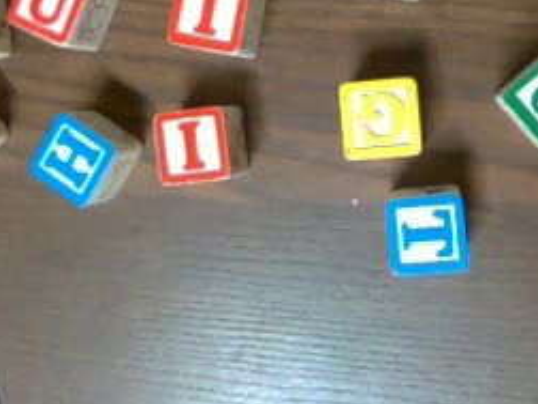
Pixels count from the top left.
[request] Edge to edge, how wide is the yellow-faced cube seen at x=378, y=103?
[reply] 3.0 centimetres
[request] Estimate the distance from the camera to the yellow-faced cube seen at x=378, y=103.
[reply] 27.0 centimetres
